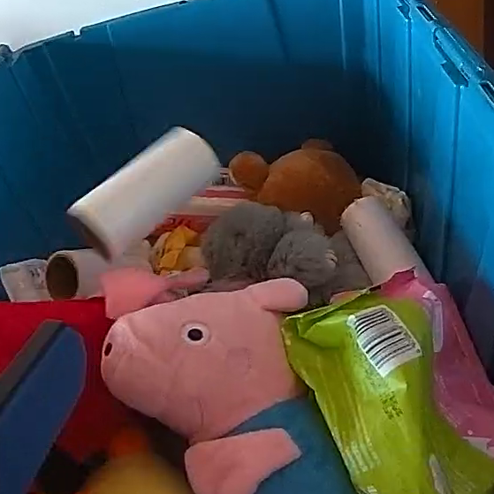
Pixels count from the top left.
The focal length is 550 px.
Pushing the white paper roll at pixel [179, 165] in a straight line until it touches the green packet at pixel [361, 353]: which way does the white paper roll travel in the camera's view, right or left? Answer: Right.
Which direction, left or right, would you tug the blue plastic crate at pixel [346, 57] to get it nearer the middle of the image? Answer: Left.
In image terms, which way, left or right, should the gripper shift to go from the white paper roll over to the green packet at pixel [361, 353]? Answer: Right.
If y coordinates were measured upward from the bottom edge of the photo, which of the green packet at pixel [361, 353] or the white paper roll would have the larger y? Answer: The white paper roll.
